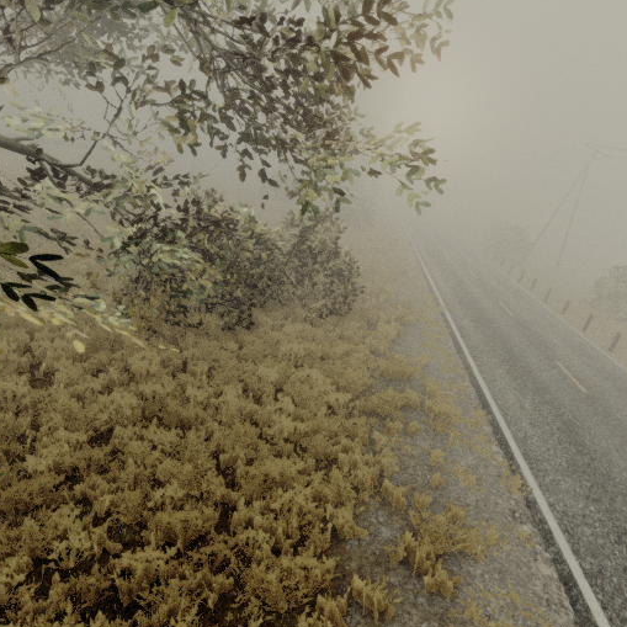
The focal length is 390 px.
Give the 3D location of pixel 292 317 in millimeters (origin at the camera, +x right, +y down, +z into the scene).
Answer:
(-663, 159, 13524)

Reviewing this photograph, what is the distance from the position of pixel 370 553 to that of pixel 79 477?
15.0ft

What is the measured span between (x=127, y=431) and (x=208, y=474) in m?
1.82

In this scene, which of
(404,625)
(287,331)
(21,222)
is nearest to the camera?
(404,625)

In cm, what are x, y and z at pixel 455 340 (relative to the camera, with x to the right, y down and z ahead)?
(535, 104, 1439)

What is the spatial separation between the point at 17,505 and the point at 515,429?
378 inches

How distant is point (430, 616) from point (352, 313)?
10.9 m

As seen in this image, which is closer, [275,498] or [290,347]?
[275,498]

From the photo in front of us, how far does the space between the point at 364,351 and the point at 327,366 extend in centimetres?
183

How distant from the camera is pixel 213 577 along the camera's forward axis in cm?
484

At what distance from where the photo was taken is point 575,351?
616 inches

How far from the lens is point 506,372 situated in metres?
12.2

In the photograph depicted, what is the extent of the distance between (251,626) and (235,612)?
371mm

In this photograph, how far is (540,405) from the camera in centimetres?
1050

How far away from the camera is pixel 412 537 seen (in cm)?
600

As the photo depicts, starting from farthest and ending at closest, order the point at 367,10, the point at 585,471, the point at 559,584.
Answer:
the point at 585,471 > the point at 559,584 > the point at 367,10

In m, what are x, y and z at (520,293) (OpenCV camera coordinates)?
(13.38, -1.23, 24.48)

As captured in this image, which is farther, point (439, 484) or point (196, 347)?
point (196, 347)

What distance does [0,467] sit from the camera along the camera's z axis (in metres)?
6.13

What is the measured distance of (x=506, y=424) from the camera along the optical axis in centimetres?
939

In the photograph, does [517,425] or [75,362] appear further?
[517,425]

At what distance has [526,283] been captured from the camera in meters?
29.3
